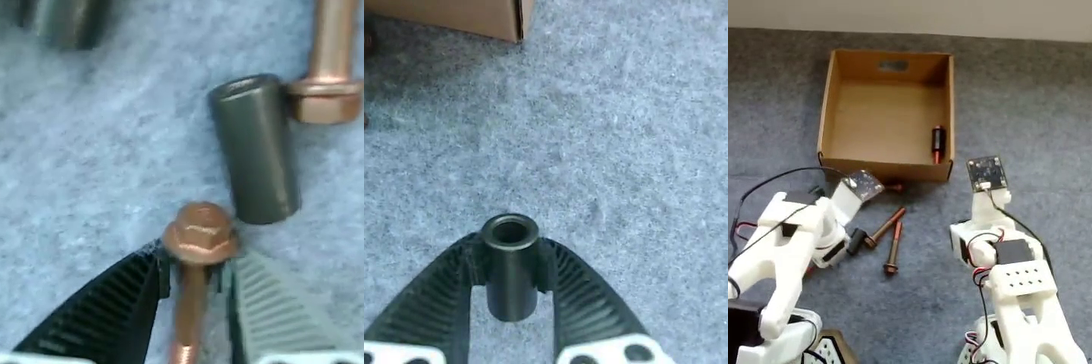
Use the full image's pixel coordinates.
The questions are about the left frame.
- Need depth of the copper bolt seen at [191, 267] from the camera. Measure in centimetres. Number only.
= 11.0
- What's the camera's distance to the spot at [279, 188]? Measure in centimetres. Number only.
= 9.3
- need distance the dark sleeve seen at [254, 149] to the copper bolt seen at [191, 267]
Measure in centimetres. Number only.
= 4.0
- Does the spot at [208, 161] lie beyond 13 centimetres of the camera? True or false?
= false
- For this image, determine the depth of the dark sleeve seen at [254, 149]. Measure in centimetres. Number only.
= 8.9
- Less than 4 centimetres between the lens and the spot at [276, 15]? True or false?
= false
